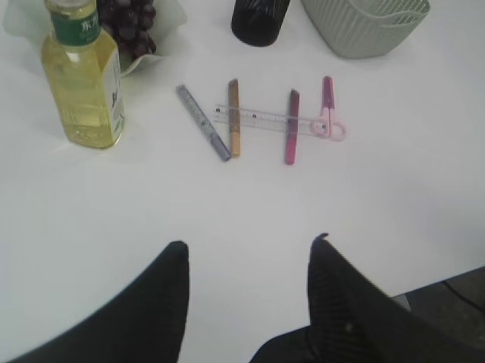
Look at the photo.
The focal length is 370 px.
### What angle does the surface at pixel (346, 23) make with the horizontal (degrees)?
83°

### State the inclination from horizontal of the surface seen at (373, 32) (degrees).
85°

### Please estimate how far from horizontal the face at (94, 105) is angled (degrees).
87°

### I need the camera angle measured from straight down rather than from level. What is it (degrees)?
31°

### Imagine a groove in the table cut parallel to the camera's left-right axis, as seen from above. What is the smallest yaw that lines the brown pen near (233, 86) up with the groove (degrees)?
89°

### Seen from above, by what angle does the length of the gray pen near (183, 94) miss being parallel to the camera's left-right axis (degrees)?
57°

